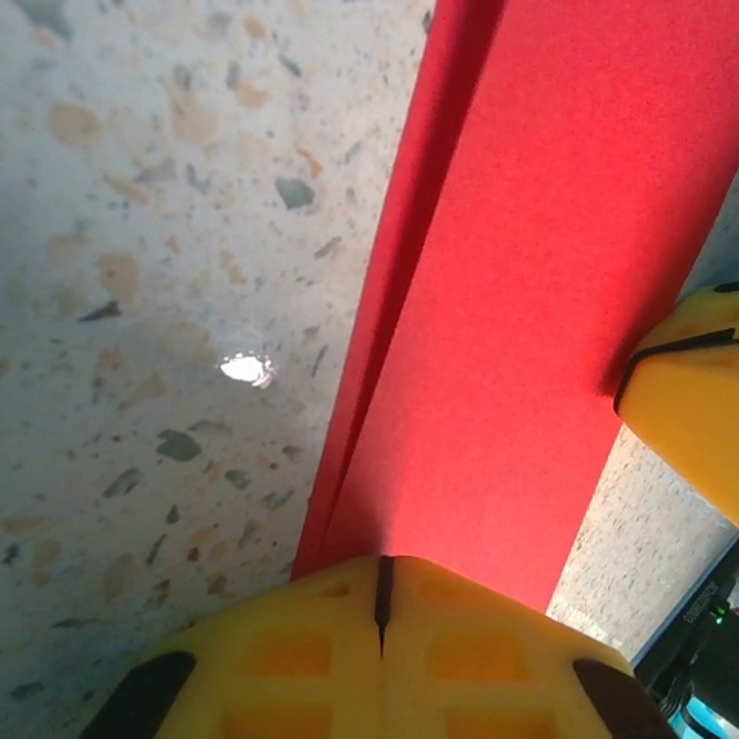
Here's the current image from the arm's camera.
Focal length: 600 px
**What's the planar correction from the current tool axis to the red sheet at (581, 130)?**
2.7 cm right, 6.5 cm up

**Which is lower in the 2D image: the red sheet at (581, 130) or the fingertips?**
the fingertips

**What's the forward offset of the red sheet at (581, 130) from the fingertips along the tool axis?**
2.2 cm

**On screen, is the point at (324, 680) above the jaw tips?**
no

